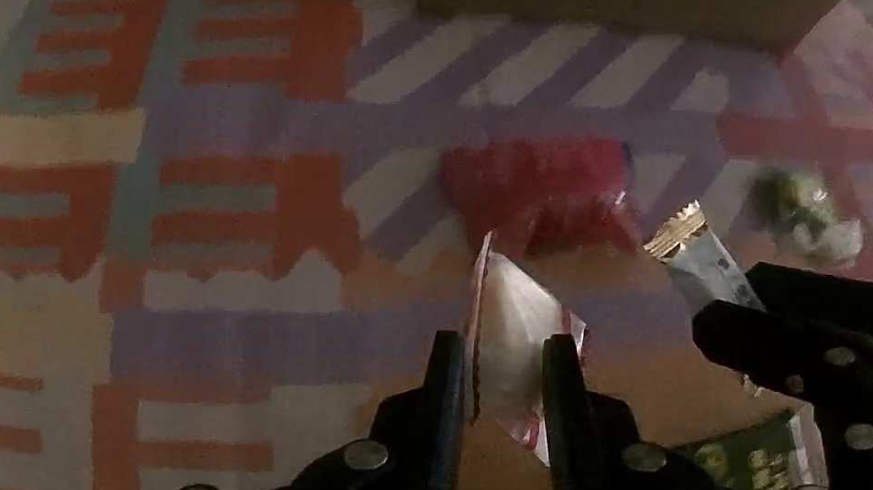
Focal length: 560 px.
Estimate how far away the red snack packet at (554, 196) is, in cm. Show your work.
Real size ~ 6.5 cm
Endpoints: (449, 202), (625, 193)
Size in the image = sqrt((625 - 449)**2 + (202 - 193)**2) = 176 px
Distance from the camera = focal length * real size / size in the image = 560 * 6.5 / 176 = 20.7 cm
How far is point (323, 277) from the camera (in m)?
0.189
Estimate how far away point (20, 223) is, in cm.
16.5
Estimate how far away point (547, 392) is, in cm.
10.6
